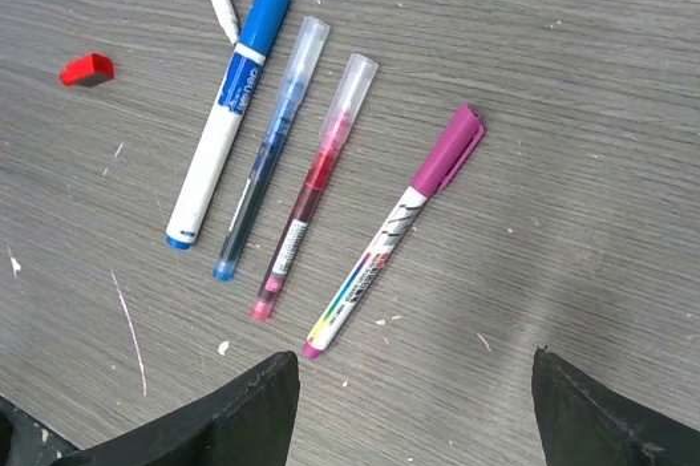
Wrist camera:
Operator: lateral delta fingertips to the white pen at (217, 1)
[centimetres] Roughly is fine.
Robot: Left by 10 centimetres
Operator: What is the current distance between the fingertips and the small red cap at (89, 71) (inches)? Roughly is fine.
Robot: 11 inches
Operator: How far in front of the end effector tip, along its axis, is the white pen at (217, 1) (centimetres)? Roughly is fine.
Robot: 21 centimetres
